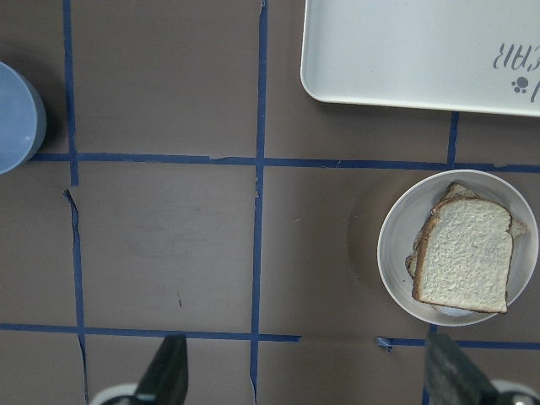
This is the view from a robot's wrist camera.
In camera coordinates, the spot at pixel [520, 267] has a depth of 494 mm.
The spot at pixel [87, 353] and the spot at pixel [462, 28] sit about 645 mm from each other.
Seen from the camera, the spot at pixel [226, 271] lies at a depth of 521 mm.
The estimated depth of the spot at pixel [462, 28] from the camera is 466 mm.
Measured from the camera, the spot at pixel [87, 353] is 544 mm away.
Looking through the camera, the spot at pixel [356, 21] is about 469 mm away.
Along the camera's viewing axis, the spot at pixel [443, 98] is 479 mm out.
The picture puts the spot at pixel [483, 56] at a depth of 471 mm.
